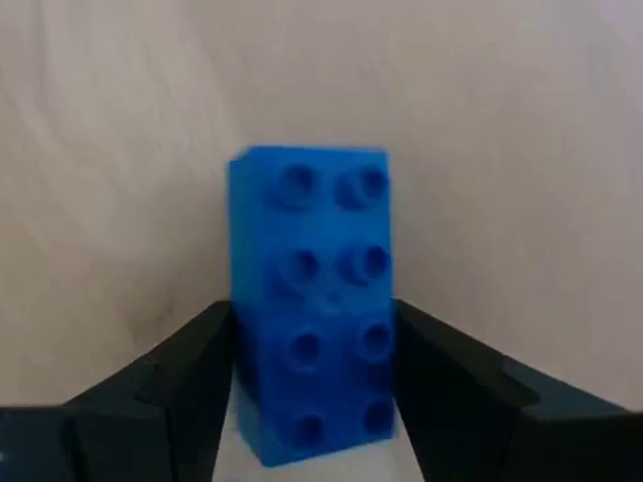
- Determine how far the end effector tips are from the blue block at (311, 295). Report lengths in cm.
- 2.8 cm
